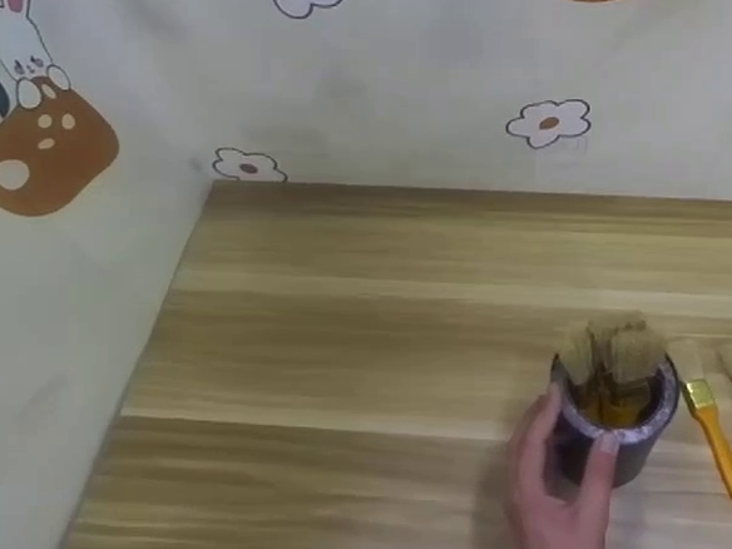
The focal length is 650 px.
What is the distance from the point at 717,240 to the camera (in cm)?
69.4

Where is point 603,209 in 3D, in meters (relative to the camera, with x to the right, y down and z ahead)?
(0.282, -0.076, 0.745)

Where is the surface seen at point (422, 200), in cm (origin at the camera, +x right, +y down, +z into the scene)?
(6.8, -8.9, 79.6)

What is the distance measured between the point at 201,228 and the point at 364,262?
8.35 inches

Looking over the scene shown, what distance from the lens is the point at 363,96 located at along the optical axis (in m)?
0.668

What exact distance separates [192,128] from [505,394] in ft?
1.476

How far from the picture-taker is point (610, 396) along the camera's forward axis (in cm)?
50.8

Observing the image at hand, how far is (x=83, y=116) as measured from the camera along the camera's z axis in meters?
0.600

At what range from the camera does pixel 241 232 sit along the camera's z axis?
82.2cm

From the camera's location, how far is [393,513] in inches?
24.62

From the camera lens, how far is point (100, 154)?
2.091 ft

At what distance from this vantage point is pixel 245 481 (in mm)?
668

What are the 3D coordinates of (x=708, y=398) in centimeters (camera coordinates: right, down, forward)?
(33.5, 12.4, 61.1)

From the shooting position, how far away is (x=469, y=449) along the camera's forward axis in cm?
64.1
